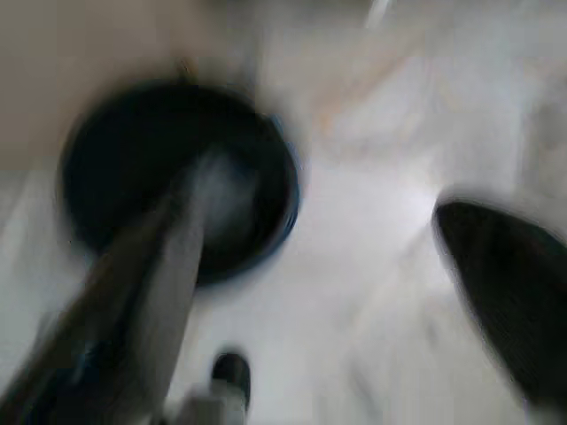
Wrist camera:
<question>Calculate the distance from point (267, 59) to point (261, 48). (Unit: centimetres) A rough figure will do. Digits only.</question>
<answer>3</answer>
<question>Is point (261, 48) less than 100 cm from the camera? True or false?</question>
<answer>True</answer>
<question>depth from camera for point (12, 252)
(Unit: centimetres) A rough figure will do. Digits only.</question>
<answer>66</answer>
